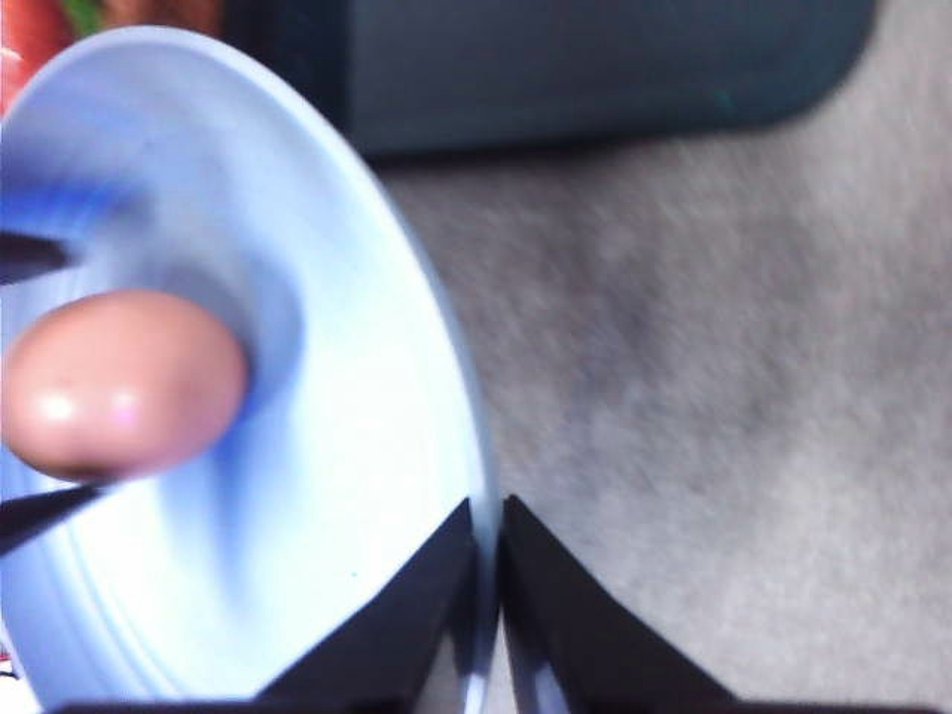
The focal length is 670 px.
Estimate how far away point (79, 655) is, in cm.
18.8
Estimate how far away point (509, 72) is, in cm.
21.1
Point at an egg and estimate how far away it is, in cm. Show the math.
Location: (124, 383)
Edge pixels: (124, 290), (124, 476)
Size in pixels = 476 - 290 = 186 px
True size ≈ 4.4 cm
Distance from the camera = focal length × true size / size in pixels = 670 × 4.4 / 186 = 15.8 cm
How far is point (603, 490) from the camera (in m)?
0.195
